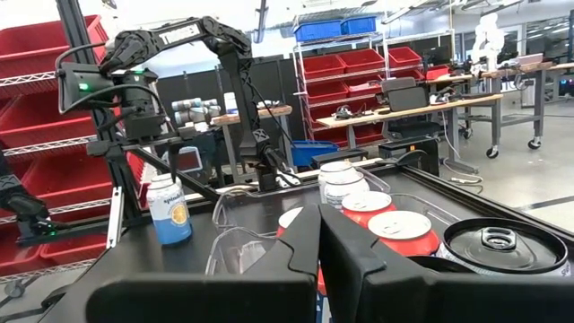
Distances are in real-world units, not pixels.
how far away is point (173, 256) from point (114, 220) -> approx. 23.3 centimetres
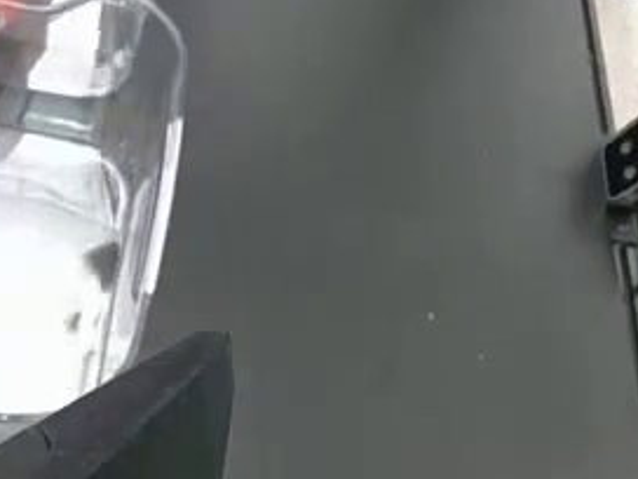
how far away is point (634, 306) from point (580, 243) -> approx. 4.9 centimetres
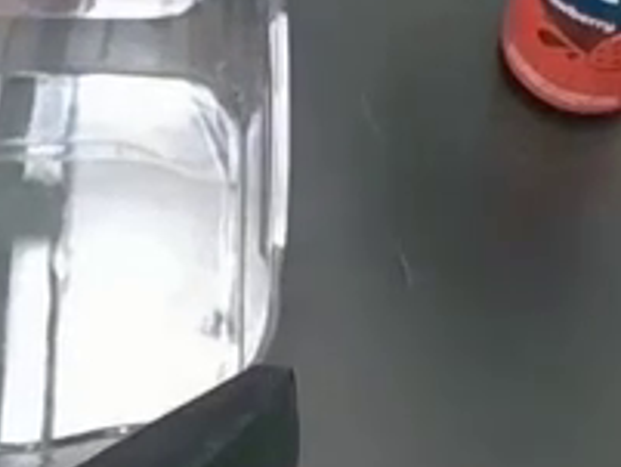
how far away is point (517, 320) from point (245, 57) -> approx. 13.5 centimetres
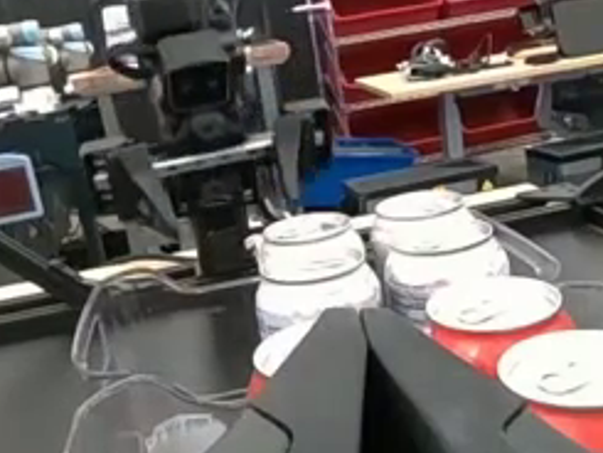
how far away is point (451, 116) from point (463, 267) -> approx. 294.3 centimetres
